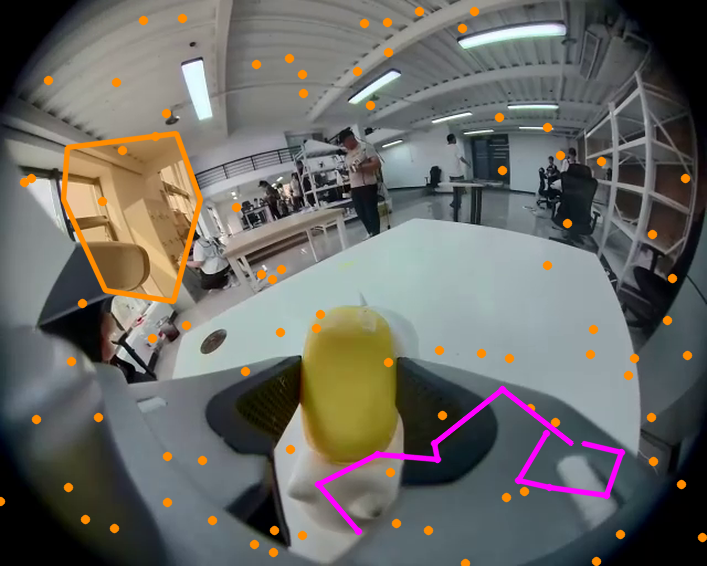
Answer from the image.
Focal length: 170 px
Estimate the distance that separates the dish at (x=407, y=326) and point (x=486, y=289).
148 mm
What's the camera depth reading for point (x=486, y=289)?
219 mm
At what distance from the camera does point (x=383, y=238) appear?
480 mm
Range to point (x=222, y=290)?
2209 mm
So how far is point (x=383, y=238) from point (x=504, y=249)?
315 mm
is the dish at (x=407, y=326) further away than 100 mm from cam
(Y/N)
Y
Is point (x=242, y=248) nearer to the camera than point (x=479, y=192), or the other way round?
Point (x=242, y=248)
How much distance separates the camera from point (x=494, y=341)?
151 mm
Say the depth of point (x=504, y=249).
294 mm
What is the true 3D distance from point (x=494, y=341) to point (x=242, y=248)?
1216 mm
